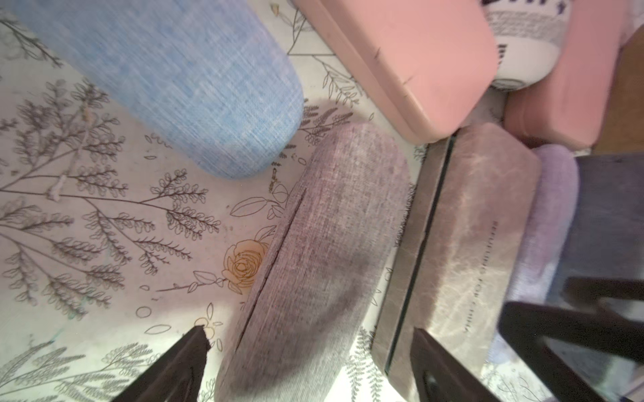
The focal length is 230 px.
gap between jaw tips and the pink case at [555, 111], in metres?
Around 0.211 metres
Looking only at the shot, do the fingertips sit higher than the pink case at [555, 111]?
No
